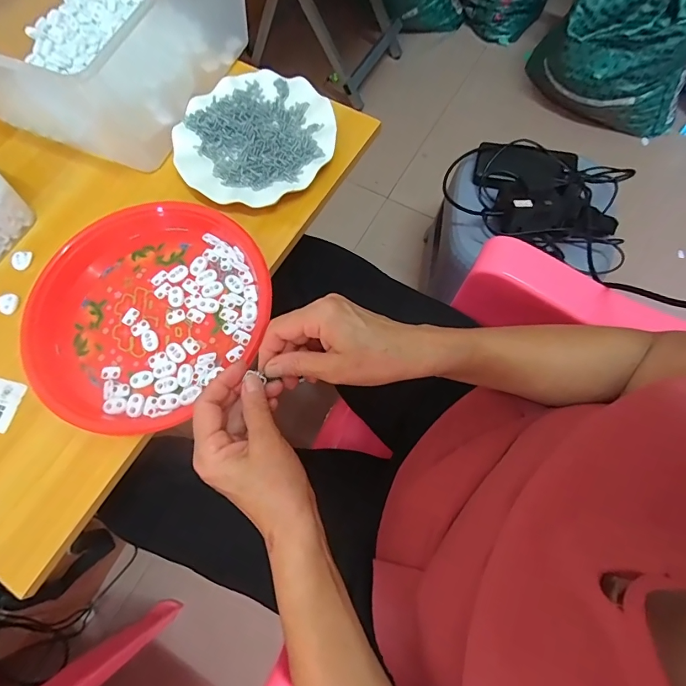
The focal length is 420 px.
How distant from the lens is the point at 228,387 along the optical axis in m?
0.319

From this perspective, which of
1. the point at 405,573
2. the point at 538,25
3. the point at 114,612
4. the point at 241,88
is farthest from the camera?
the point at 538,25

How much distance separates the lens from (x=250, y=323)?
414 mm

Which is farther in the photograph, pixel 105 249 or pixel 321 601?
pixel 105 249

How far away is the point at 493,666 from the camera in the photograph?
22.6 cm

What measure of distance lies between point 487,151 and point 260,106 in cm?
37.1

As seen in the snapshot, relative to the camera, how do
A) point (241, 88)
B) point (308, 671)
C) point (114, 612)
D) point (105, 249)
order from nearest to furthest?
1. point (308, 671)
2. point (105, 249)
3. point (241, 88)
4. point (114, 612)

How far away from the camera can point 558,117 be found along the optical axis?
1034 millimetres

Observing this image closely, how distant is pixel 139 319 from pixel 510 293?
15.02 inches

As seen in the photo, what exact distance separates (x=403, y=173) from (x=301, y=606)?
1029 mm

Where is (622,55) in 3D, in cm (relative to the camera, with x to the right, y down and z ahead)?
(56.3, -57.9, 83.5)

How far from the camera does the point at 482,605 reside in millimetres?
250

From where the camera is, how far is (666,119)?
0.956m

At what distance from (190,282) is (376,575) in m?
0.335

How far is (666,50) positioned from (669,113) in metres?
0.202

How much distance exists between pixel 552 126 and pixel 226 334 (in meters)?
1.074

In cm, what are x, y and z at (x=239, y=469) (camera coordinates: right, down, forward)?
(-7.2, 8.8, 28.8)

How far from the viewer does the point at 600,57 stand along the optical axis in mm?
855

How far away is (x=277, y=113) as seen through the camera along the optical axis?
49.2cm

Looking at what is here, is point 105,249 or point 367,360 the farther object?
point 105,249

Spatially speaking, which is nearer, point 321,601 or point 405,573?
point 321,601

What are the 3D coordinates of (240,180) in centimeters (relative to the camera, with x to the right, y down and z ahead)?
(-11.5, -18.2, 46.5)

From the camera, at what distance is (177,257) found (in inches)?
17.54
